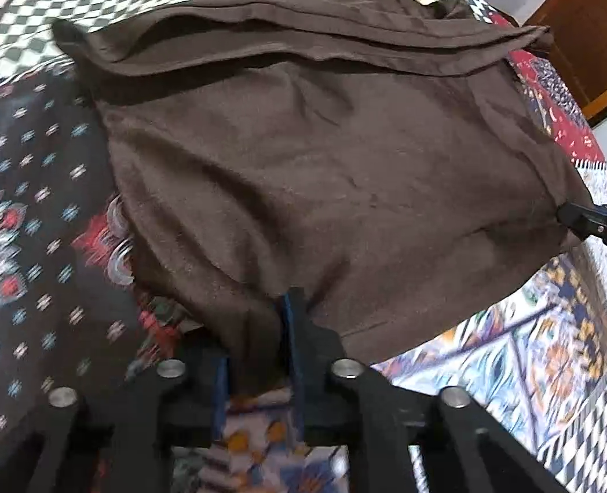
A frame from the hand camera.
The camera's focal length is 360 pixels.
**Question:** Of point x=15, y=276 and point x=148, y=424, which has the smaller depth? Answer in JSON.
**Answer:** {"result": "point x=148, y=424"}

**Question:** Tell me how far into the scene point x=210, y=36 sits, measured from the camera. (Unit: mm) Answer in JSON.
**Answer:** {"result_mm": 153}

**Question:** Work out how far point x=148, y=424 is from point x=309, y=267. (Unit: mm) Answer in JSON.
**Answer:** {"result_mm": 82}

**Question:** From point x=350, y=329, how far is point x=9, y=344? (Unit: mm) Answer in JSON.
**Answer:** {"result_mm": 153}

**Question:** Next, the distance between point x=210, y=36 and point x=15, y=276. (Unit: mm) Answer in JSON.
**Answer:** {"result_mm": 156}

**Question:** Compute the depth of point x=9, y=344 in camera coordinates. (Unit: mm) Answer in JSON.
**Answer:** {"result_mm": 119}

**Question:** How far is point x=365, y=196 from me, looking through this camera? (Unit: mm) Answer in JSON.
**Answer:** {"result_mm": 149}

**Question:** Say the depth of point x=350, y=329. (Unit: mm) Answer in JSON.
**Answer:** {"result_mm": 130}

